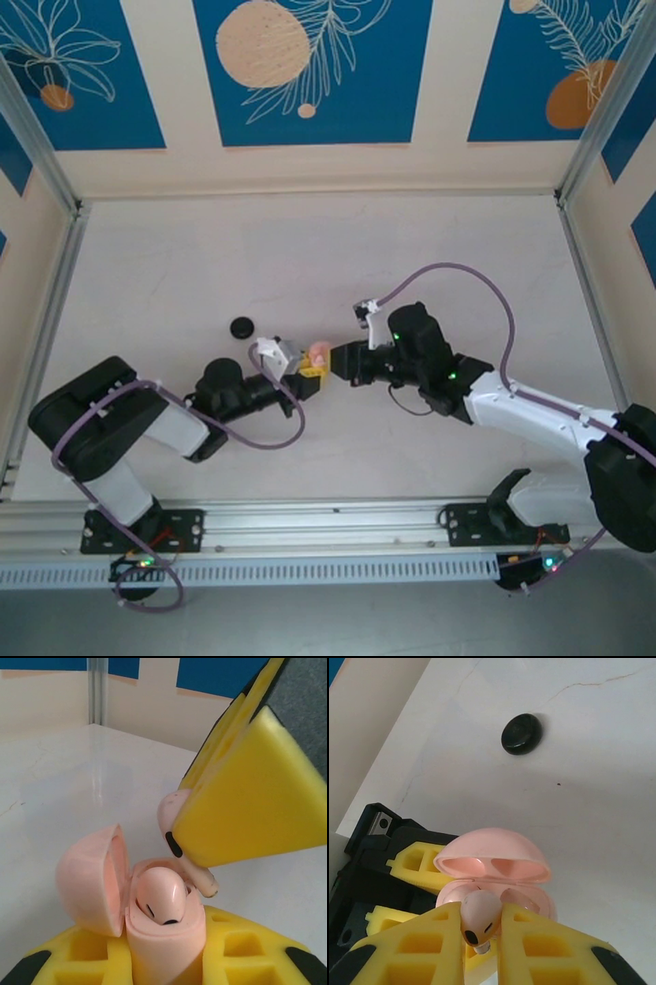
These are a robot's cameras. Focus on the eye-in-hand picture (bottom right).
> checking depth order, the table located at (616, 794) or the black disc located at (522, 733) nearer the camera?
the table
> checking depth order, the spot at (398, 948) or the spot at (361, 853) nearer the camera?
the spot at (398, 948)
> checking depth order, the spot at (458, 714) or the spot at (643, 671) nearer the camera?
the spot at (643, 671)
